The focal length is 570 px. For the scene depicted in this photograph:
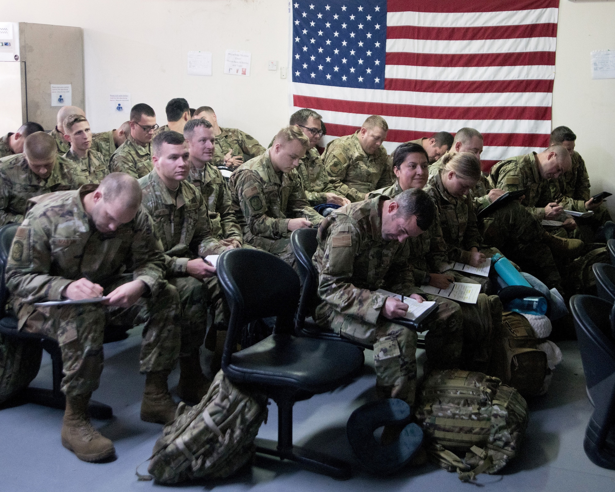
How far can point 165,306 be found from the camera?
260cm

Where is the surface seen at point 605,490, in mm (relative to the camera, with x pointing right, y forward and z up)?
(1161, 2225, -952)

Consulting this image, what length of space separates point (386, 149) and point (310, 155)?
1.42 m

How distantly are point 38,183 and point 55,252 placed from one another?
1.40m

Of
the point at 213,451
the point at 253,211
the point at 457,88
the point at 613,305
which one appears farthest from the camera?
the point at 457,88

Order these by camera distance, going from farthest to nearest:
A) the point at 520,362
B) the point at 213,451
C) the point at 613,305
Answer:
the point at 520,362 > the point at 213,451 > the point at 613,305

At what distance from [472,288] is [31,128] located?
366 centimetres

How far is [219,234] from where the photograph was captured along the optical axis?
11.5 ft

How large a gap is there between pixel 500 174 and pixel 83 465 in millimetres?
3859

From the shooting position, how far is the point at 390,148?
614cm

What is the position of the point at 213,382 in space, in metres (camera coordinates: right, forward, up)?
(-0.36, 2.20, -0.53)

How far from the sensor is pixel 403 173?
3.41m

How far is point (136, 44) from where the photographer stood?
6.70m

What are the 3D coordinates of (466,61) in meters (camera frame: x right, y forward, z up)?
(1.61, 5.79, 1.87)

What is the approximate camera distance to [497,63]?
5.70 m

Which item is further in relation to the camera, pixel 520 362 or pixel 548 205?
pixel 548 205

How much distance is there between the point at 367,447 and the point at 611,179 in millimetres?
4553

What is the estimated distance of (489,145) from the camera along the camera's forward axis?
5.83 m

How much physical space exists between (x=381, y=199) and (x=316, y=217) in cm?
136

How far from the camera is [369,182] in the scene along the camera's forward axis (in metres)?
5.32

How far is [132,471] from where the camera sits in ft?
7.26

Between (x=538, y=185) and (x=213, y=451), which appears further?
(x=538, y=185)

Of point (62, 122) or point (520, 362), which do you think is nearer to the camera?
point (520, 362)
